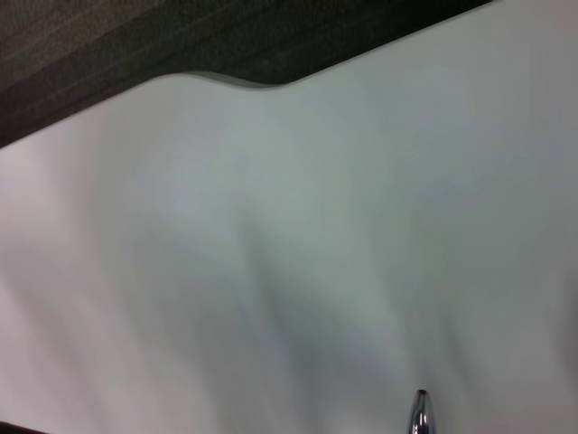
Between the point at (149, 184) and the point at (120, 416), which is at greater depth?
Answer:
The point at (120, 416).
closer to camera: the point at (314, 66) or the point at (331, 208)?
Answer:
The point at (331, 208).
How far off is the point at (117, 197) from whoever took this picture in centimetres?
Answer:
About 29.0 cm.
